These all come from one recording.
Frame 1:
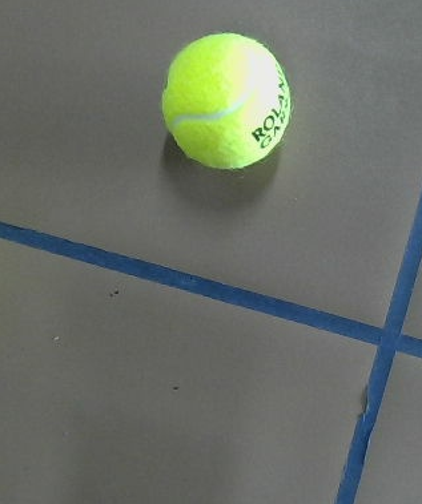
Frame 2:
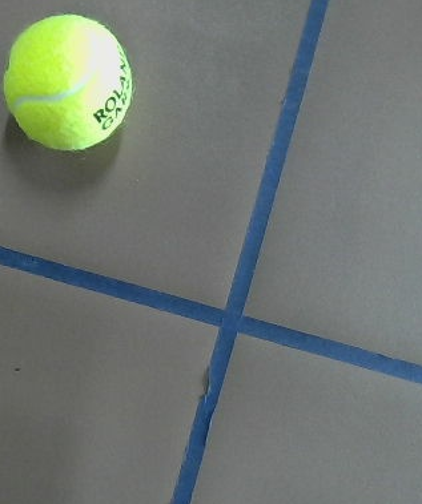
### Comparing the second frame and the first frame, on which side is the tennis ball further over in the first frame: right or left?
right

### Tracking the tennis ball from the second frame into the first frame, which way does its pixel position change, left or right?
right

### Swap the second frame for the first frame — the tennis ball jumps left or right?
right

